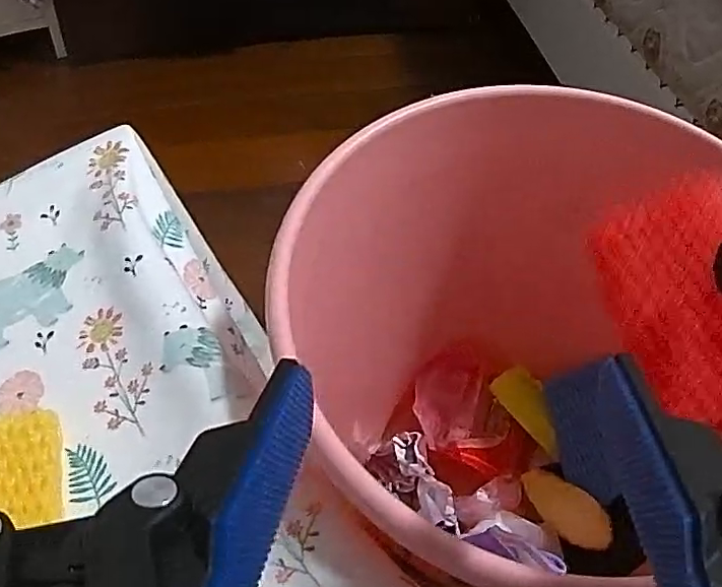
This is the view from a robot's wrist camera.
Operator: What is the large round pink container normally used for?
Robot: Holding rubbish
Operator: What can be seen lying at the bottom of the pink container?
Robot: Crumpled wrappers, a yellow piece and an orange-tan piece
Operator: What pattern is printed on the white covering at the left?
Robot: It has flowers, leafy sprigs and blue-green animals printed on it.
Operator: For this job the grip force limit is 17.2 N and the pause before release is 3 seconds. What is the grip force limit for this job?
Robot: 17.2 N
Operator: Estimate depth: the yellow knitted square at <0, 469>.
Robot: 7.5 in
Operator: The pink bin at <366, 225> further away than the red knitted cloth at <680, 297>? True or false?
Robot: true
